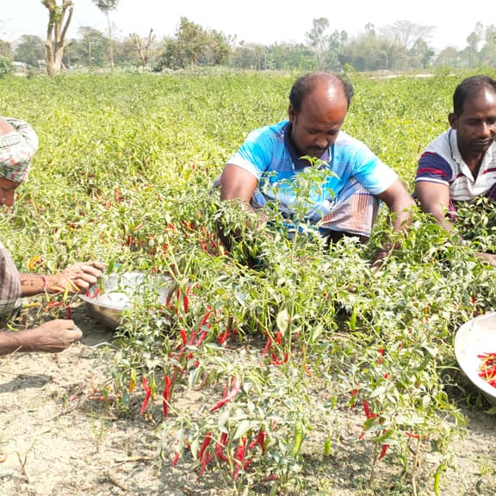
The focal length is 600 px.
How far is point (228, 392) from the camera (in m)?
2.04
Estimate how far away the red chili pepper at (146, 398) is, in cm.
237.9
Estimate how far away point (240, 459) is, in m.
1.93
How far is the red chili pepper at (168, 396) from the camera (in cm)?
231.4
